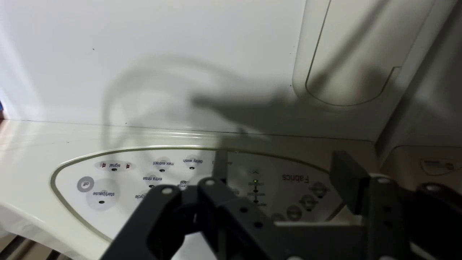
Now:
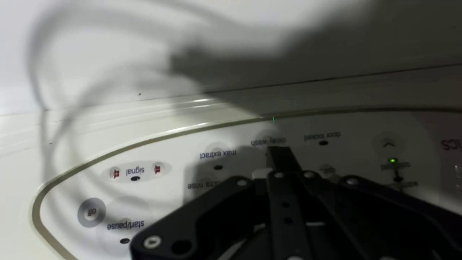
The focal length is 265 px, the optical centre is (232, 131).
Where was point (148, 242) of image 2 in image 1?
on the gripper
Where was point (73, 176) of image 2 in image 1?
[78, 162]
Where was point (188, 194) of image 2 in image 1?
[142, 182]
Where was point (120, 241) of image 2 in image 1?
[99, 202]
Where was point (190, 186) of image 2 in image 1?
[144, 178]
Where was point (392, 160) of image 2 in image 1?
[255, 181]
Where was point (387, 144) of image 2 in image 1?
[254, 172]
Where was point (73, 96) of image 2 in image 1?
[87, 117]
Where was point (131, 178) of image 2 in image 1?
[112, 169]
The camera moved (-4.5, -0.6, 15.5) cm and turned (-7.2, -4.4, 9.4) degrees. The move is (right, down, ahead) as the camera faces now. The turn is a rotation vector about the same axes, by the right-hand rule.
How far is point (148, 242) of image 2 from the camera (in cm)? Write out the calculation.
In image 1: it moves with the camera, so can't triangulate
Depth by eye ≈ 8.6 cm
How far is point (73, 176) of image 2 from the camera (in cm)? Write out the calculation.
In image 1: (78, 162)
Lens distortion: small
With the camera's turn undone = (78, 162) rotated by (7.2, 4.4, -9.4) degrees = (110, 150)
Parallax in x = 110 − 73 = 37 px
Pixels from centre = 110 − 232 = -122 px
Depth = (focal length × move right − pixels from centre × move ahead) / parallax = (265 × (-4.5) − (-122) × 15.5) / 37 = (-1192.5 − (-1891)) / 37 = 698.5 / 37 = 18.9 cm
